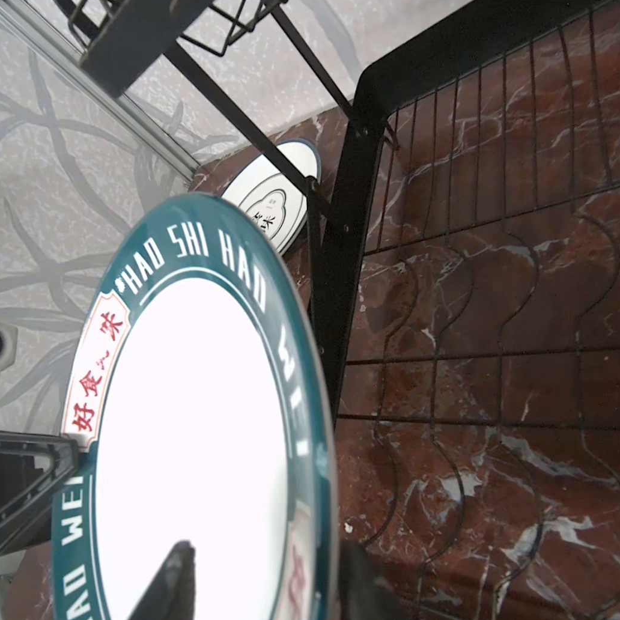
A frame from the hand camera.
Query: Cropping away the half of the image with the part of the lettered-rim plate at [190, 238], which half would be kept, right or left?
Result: Right
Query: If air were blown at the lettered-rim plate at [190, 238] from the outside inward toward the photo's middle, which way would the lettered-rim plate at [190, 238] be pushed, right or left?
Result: Right
